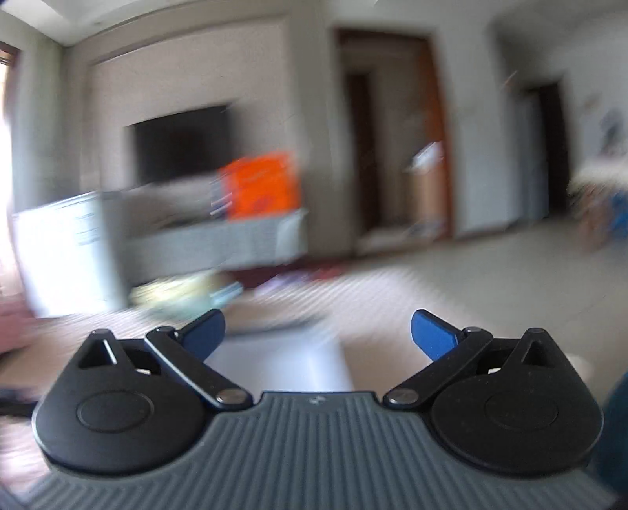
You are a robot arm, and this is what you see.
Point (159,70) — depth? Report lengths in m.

Approximately 1.87 m.

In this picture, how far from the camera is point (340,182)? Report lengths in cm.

Approximately 227 cm.

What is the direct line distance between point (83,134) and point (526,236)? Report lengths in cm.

Approximately 437 cm.

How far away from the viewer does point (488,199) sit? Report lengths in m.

Approximately 2.52 m.

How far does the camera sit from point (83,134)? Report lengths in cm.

Approximately 182 cm.

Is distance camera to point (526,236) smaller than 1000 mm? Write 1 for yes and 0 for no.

0

